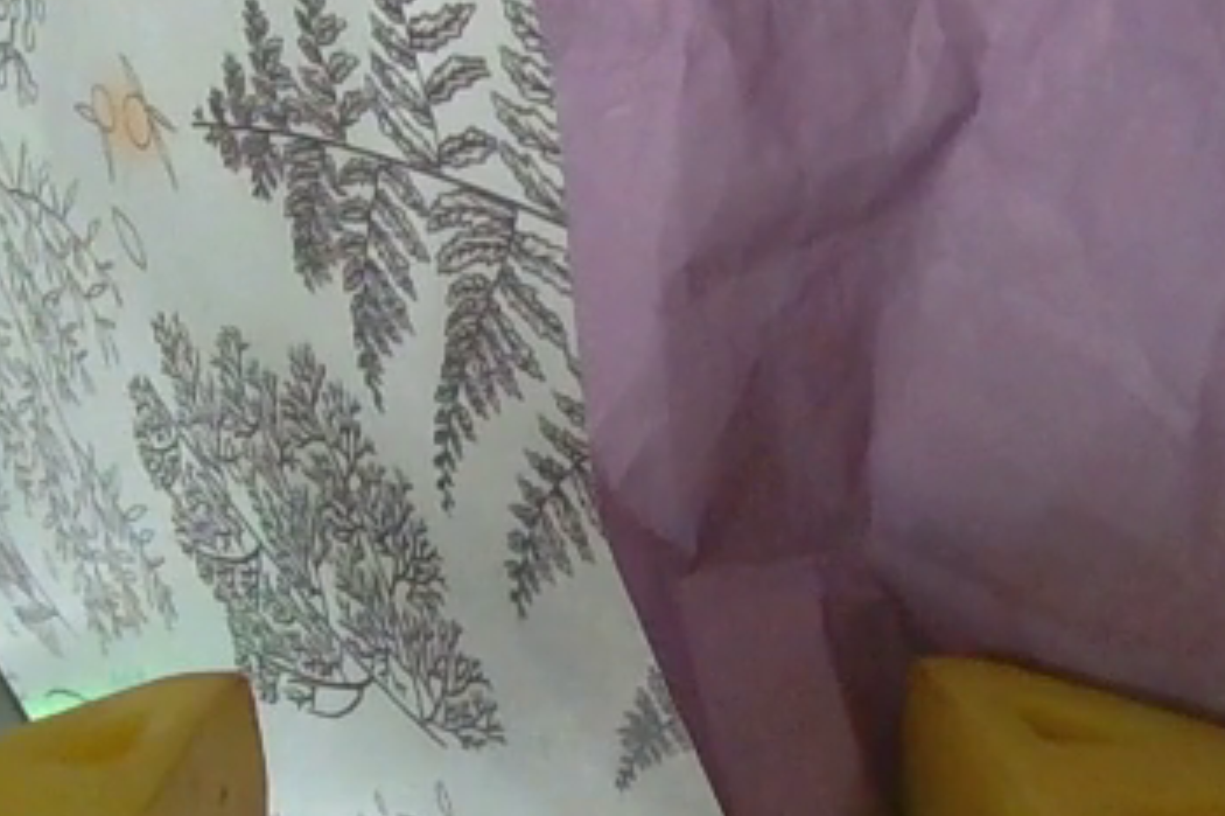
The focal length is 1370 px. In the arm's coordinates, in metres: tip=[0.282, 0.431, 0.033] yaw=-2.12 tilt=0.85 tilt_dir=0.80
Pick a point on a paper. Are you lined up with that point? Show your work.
Paper: pixel (1079, 1)
Spot straight below the gripper: (669, 678)
Gap right in the picture ≈ 0.024 m
Gap up in the picture ≈ 0.050 m
Picture right, in the arm's axes = (cos(yaw), sin(yaw)) = (cos(-2.12), sin(-2.12)) = (-0.522, -0.853)
Picture up, in the arm's axes = (-sin(yaw), cos(yaw)) = (0.853, -0.522)
Move = gap right · picture right + gap up · picture up = 0.024 · (-0.522, -0.853) + 0.050 · (0.853, -0.522) = (0.030, -0.047) m
New position = tip + move = (0.282, 0.431) + (0.030, -0.047) = (0.312, 0.384) m
Distance to move = √(0.030² + (-0.047)²) = 0.056 m
Lined up (within 0.02 m)? 0.056 ≥ 0.02, so no
